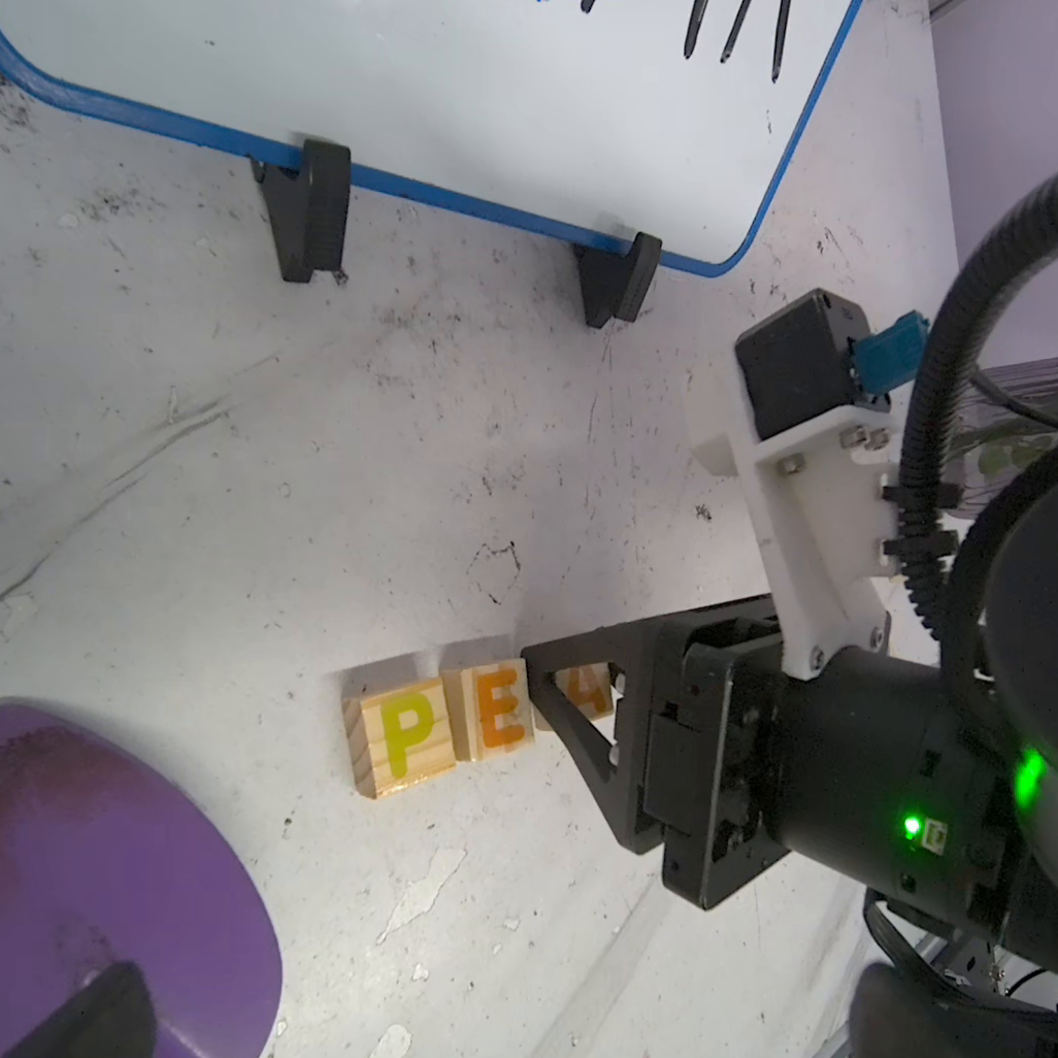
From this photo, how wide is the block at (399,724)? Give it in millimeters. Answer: 32 millimeters
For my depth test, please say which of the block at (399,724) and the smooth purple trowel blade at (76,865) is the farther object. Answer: the block
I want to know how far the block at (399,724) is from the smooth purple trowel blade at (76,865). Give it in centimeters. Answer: 9.0 centimeters
